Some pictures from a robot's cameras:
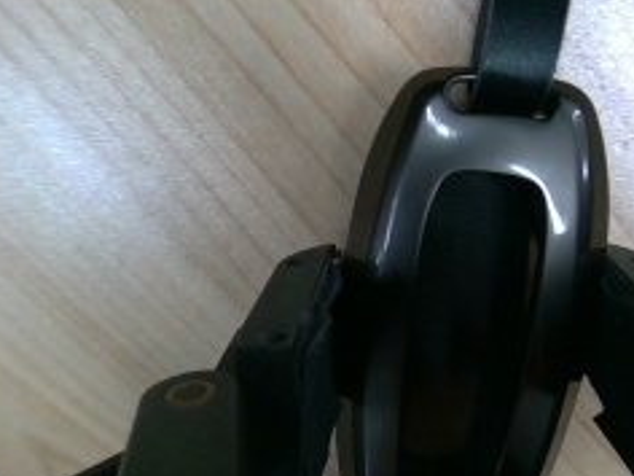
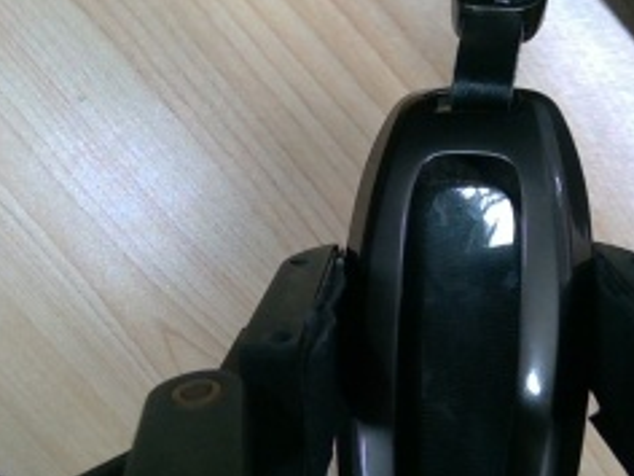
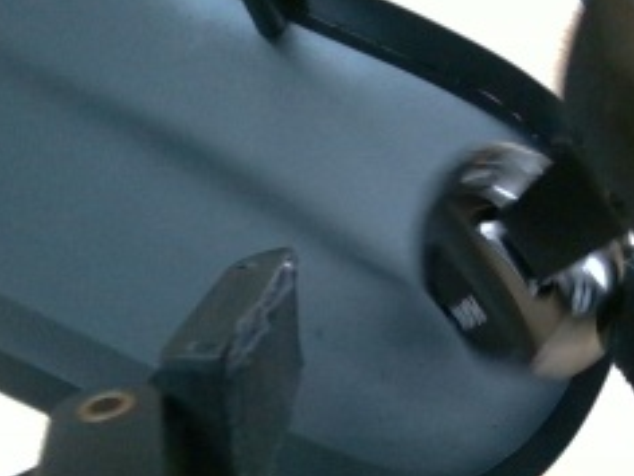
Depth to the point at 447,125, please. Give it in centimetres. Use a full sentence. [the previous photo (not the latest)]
The picture puts the point at 447,125 at a depth of 8.9 cm.
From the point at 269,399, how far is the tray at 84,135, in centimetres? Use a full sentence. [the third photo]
Measured point to point, the point at 269,399 and the tray at 84,135 are 16.1 cm apart.
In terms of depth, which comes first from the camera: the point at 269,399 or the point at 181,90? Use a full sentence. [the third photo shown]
Between the point at 269,399 and the point at 181,90, the one more in the foreground is the point at 269,399.
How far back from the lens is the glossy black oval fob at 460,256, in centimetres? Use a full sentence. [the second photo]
The range from the camera to the glossy black oval fob at 460,256 is 8.5 cm.
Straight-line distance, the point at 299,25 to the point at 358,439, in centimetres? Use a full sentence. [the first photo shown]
Going straight from the point at 299,25 to the point at 358,439 covers 6.7 cm.
